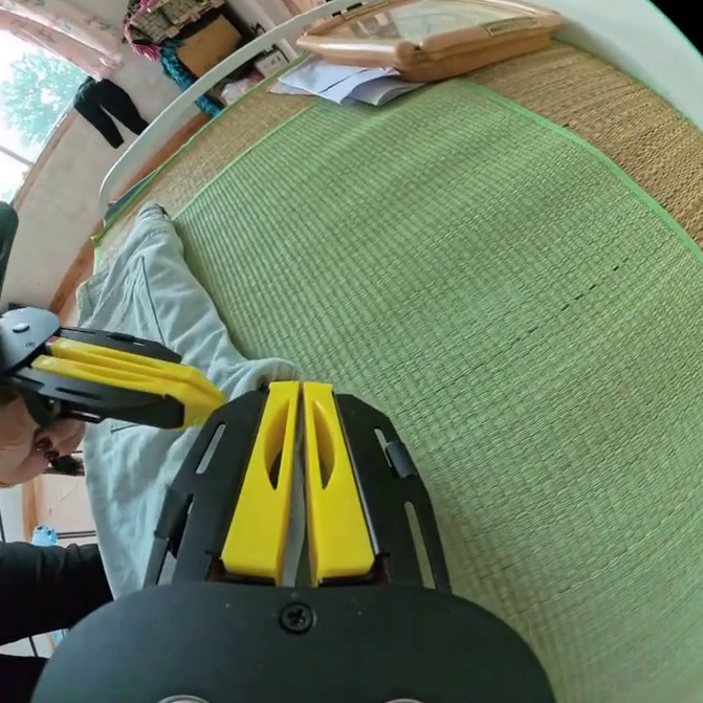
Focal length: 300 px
depth order point column 87, row 182 vs point column 226, row 465 - farther:
point column 87, row 182
distance from camera to point column 456, row 303:
21 centimeters
estimated depth of point column 215, row 320:
28 centimeters
sensor-to-point column 75, row 600 distance:
21 centimeters
